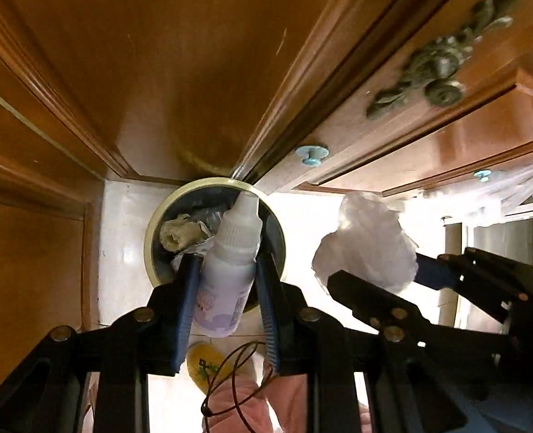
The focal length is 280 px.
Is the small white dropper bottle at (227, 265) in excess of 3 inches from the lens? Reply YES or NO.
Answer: YES
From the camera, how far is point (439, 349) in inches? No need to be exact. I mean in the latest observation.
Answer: 3 inches
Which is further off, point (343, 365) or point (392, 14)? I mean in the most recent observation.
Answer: point (392, 14)
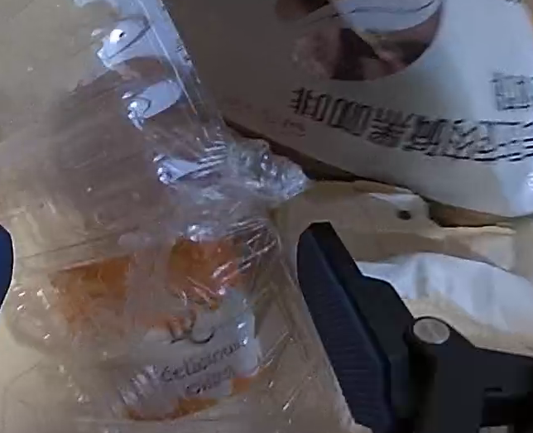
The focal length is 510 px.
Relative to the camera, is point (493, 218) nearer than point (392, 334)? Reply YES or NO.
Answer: NO
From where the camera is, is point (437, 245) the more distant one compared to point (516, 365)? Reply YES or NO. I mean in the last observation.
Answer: YES
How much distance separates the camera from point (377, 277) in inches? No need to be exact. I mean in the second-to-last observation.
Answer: 6 inches
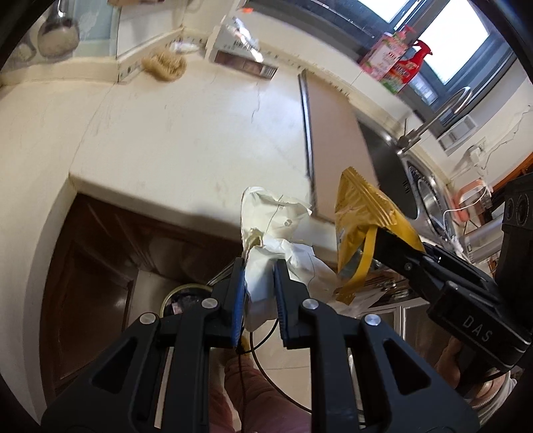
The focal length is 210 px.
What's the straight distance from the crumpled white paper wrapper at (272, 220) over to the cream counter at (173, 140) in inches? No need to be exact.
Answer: 8 inches
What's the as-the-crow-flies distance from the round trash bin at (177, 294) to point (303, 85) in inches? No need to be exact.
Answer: 33 inches
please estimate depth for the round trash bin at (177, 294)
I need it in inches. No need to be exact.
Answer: 28 inches
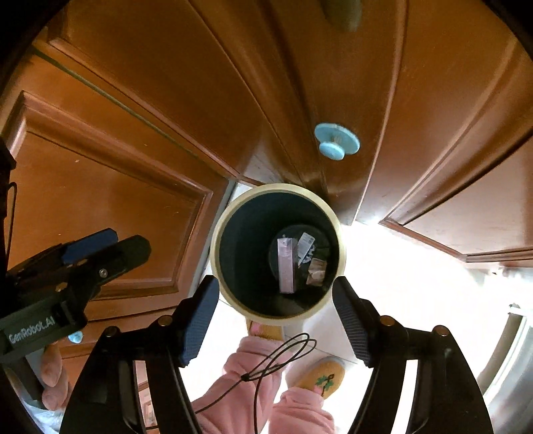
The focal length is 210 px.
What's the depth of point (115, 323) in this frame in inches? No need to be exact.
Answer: 14 inches
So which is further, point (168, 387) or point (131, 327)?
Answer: point (131, 327)
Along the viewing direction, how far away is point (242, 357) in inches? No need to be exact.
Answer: 17 inches
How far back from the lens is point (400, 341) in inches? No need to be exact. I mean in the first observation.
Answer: 3 inches
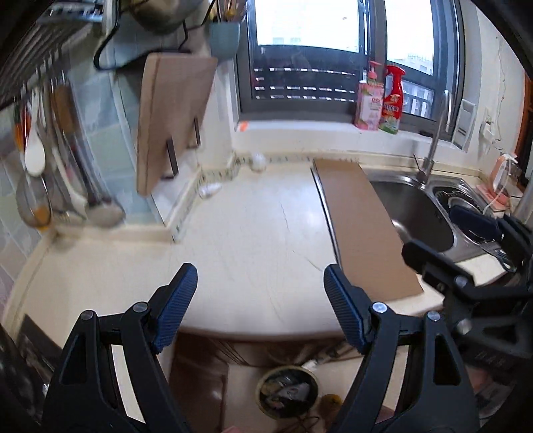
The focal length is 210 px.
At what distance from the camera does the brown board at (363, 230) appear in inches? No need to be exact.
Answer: 19 inches
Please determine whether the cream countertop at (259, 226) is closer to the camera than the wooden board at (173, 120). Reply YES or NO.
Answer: NO
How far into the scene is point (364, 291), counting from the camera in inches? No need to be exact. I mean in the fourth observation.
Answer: 20 inches
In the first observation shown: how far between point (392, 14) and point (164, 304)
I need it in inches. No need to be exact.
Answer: 7 inches
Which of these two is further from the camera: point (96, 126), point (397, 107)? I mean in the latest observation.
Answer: point (397, 107)
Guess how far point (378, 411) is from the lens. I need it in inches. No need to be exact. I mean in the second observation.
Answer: 3 inches
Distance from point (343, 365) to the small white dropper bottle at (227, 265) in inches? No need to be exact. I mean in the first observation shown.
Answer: 3 inches
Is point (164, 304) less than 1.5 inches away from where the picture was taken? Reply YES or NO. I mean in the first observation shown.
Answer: NO
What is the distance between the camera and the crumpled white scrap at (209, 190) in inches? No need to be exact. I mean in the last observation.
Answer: 26 inches
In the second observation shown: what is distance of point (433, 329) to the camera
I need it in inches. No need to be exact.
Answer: 3 inches
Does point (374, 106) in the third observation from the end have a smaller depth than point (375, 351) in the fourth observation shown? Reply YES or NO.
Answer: NO
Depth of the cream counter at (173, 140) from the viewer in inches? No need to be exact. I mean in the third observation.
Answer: 10 inches
